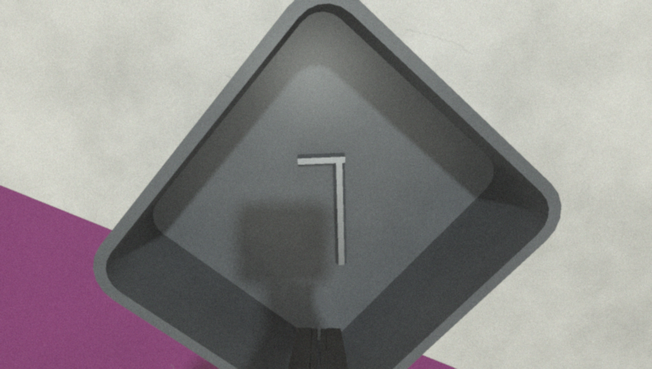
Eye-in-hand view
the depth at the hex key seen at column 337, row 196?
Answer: 9.6 inches
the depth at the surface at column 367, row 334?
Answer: 9.9 inches
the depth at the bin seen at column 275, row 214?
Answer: 9.9 inches
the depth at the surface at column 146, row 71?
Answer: 9.0 inches
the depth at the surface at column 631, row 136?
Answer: 9.7 inches
